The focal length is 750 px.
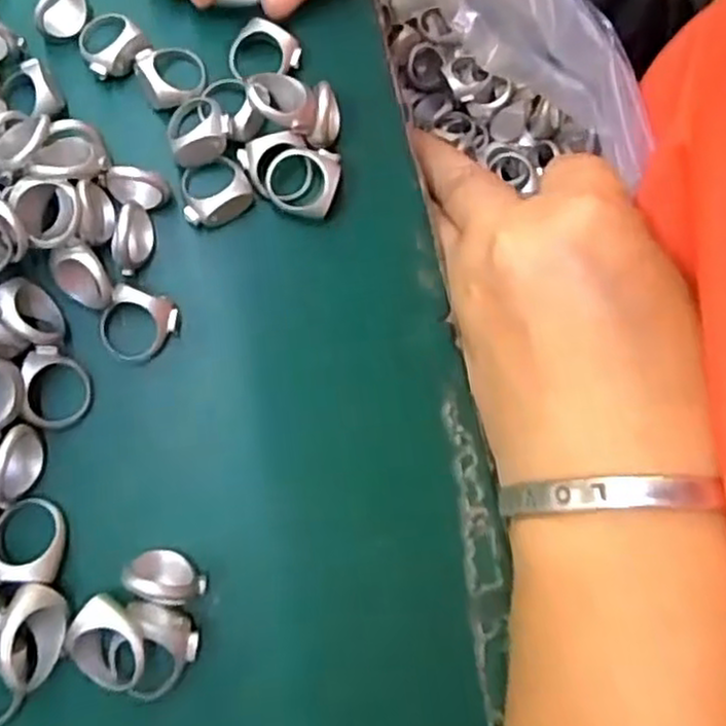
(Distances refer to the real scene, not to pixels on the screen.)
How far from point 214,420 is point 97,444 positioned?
0.114 ft

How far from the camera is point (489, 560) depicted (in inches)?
9.38

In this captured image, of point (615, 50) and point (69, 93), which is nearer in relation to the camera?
point (69, 93)

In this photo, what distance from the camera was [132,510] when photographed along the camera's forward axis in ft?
0.726

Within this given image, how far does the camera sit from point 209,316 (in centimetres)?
22.9

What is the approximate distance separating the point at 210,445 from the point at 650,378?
12.1 cm

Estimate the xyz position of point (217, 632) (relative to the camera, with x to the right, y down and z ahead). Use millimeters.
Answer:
(-42, 71, 226)

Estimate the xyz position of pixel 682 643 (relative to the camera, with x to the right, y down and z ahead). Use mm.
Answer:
(66, 56, 190)

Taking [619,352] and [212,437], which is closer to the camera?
[619,352]

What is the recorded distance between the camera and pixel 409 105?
0.334 metres

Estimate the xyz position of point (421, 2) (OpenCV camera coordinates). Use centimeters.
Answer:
(2.9, -17.4, 33.8)

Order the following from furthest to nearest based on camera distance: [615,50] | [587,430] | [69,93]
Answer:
[615,50] > [69,93] > [587,430]

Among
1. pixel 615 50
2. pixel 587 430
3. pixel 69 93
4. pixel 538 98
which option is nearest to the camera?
pixel 587 430

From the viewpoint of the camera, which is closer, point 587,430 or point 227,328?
point 587,430

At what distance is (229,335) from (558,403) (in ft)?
0.311

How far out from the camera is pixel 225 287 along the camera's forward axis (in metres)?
0.230

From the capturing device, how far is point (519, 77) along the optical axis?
0.328m

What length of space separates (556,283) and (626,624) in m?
0.078

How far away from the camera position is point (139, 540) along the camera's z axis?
0.721 feet

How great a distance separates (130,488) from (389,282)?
9.8 cm

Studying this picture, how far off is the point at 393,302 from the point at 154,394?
78 millimetres

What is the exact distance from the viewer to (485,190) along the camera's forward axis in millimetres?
235

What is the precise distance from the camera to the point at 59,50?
0.738ft
